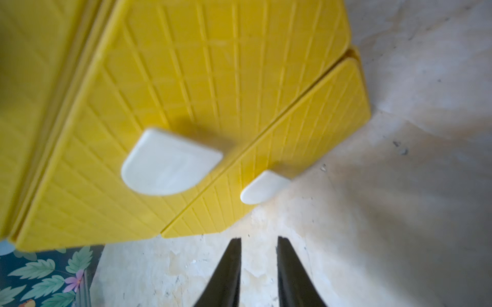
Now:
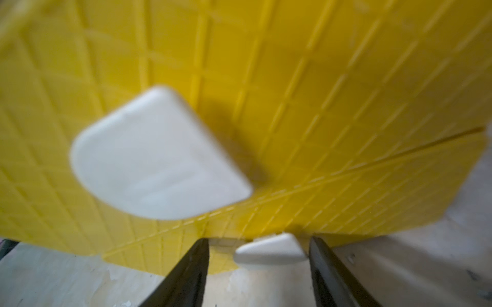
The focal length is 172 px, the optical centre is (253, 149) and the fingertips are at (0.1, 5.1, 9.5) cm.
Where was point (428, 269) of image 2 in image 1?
[370, 152]
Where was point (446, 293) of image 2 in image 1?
[381, 162]
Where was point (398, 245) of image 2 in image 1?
[351, 145]
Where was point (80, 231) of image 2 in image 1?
[141, 222]
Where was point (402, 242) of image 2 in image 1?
[353, 142]
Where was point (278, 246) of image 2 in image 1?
[265, 182]
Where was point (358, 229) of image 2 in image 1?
[317, 147]
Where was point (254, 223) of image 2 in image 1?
[244, 173]
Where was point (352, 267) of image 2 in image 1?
[325, 173]
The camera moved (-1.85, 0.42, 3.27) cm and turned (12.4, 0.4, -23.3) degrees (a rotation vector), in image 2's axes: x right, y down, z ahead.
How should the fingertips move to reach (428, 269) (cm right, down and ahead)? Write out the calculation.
Match in image 1: (370, 152)
Lens distortion: small
Corrected for the turn = (370, 152) rotated by (-12.4, -0.4, 23.3) degrees = (356, 238)
Disparity in x = 356 - 428 = -72 px
Pixels from centre = 356 - 253 = 103 px
Depth = (focal length · move right - pixels from centre · move ahead) / disparity = (172 · (-1.85) - 103 · 3.27) / (-72) = (-318.2 - 336.81) / (-72) = -655.01 / (-72) = 9.1 cm
Right of the camera ≈ 9.3 cm
Down from the camera ≈ 6.0 cm
Offset = (right, down, depth) - fingertips = (9.3, 6.0, 9.1) - (0.1, 5.1, 9.5) = (9.2, 0.9, -0.4) cm
Between the fingers? no
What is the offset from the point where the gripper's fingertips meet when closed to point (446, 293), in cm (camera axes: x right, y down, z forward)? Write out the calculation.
Match in image 1: (381, 162)
Lens distortion: small
Corrected for the turn = (381, 162) rotated by (-12.4, -0.4, 23.3) degrees = (364, 254)
Disparity in x = 364 - 446 = -82 px
Pixels from centre = 364 - 253 = 111 px
Depth = (focal length · move right - pixels from centre · move ahead) / disparity = (172 · (-1.85) - 111 · 3.27) / (-82) = (-318.2 - 362.97) / (-82) = -681.17 / (-82) = 8.3 cm
Right of the camera ≈ 9.3 cm
Down from the camera ≈ 6.5 cm
Offset = (right, down, depth) - fingertips = (9.3, 6.5, 8.3) - (0.1, 5.1, 9.5) = (9.2, 1.4, -1.2) cm
Between the fingers? no
